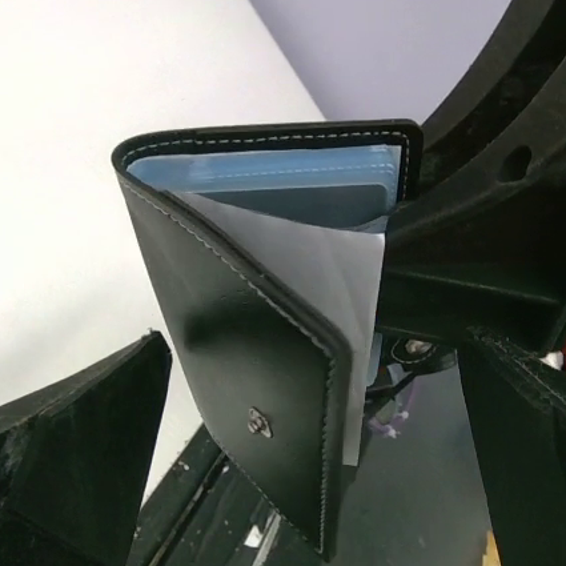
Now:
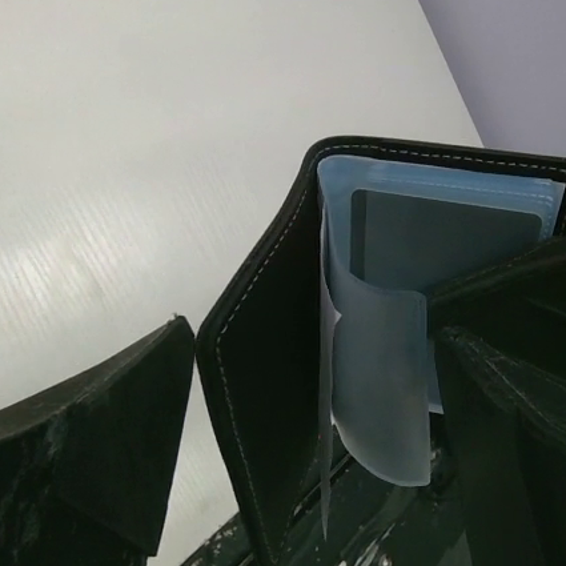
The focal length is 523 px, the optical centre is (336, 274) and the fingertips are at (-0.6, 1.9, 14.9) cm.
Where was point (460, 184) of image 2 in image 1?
[295, 167]
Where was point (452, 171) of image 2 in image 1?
[283, 153]
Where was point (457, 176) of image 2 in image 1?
[290, 158]
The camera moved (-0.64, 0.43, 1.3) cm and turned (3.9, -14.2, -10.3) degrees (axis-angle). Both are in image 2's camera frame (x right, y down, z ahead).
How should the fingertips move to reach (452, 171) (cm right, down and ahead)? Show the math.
In image 1: (283, 153)
Lens distortion: small
Corrected for the turn = (283, 153) rotated by (-3.9, 14.2, 10.3) degrees = (432, 193)
Parallax in y = 193 - 171 = 22 px
Pixels from centre = 193 - 274 = -81 px
Depth = (focal length · move down - pixels from centre · move ahead) / parallax = (523 · 0.43 - (-81) · 1.3) / 22 = (224.89 - (-105.3)) / 22 = 330.19 / 22 = 15.0 cm
Right of the camera = (x - centre x) · depth / focal length = (452 - 336) · 15.0 / 523 = 3.3 cm
Down from the camera = (y - centre y) · depth / focal length = (171 - 274) · 15.0 / 523 = -3.0 cm
From the fingertips = (right, down, depth) - fingertips = (3.3, -3.0, 15.0) - (-0.6, 1.9, 14.9) = (3.9, -4.9, 0.1) cm
Would the fingertips close on that exact spot? no
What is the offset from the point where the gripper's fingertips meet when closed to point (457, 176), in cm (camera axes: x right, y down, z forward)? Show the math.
In image 1: (290, 158)
Lens distortion: small
Corrected for the turn = (290, 158) rotated by (-3.9, 14.2, 10.3) degrees = (438, 199)
Parallax in y = 199 - 176 = 23 px
Pixels from centre = 199 - 274 = -75 px
Depth = (focal length · move down - pixels from centre · move ahead) / parallax = (523 · 0.43 - (-75) · 1.3) / 23 = (224.89 - (-97.5)) / 23 = 322.39 / 23 = 14.0 cm
Right of the camera = (x - centre x) · depth / focal length = (457 - 336) · 14.0 / 523 = 3.2 cm
Down from the camera = (y - centre y) · depth / focal length = (176 - 274) · 14.0 / 523 = -2.6 cm
From the fingertips = (right, down, depth) - fingertips = (3.2, -2.6, 14.0) - (-0.6, 1.9, 14.9) = (3.8, -4.5, -0.9) cm
Would the fingertips close on that exact spot? no
